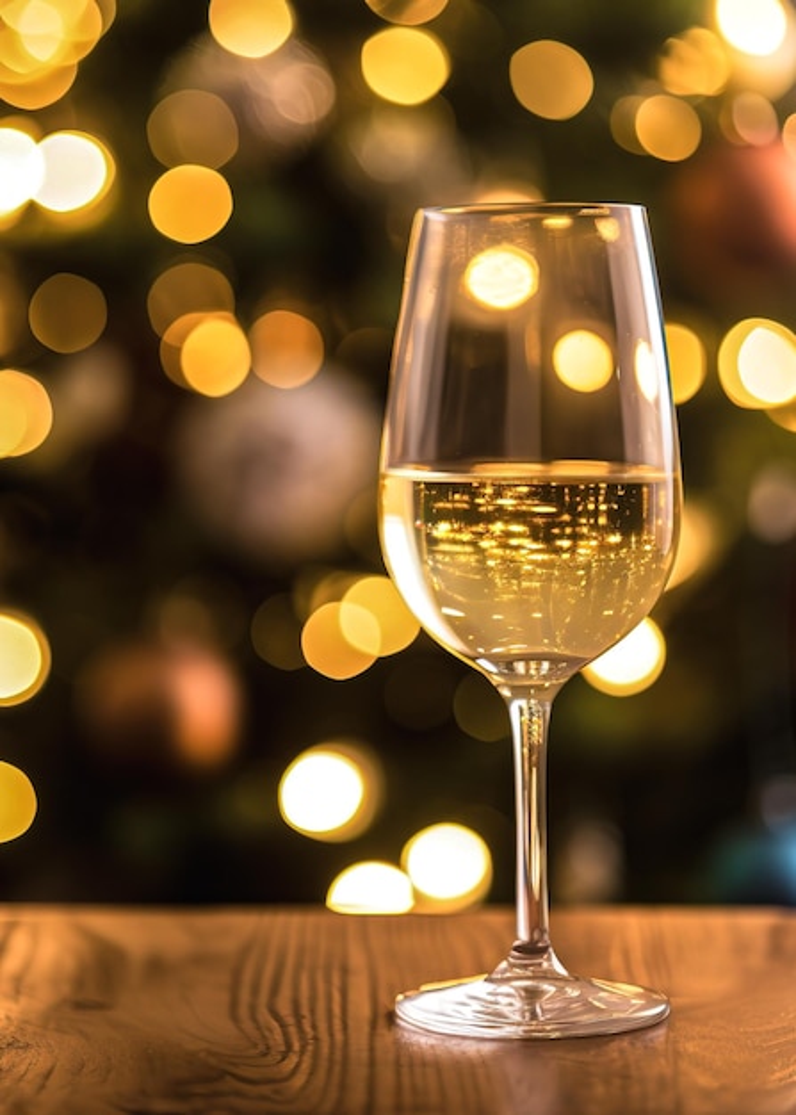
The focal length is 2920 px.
longest dimension the wine glass rim
a. 35 millimetres
b. 56 millimetres

b

Real size comparison: the wine glass stem versus the glass of white wine at x=529, y=517. Which is bigger?
a. the glass of white wine
b. the wine glass stem

a

Give an estimate of the overall length of the wine glass base.
a. 47 millimetres
b. 67 millimetres
c. 24 millimetres
d. 33 millimetres

b

How far should the jaws open to grab the wine glass stem? Answer in millimetres.

7 millimetres

Let me know the depth of the wine glass base.
a. 381 millimetres
b. 1382 millimetres
c. 726 millimetres

c

gripper aperture needed for the glass of white wine at x=529, y=517?
a. 108 millimetres
b. 74 millimetres

b

I'm curious how long the white wine at x=527, y=558 is.
a. 72 millimetres
b. 120 millimetres

a

Estimate the real-world distance between the wine glass stem at x=531, y=823 and the wine glass base at x=531, y=1009.
a. 48 millimetres
b. 89 millimetres

a

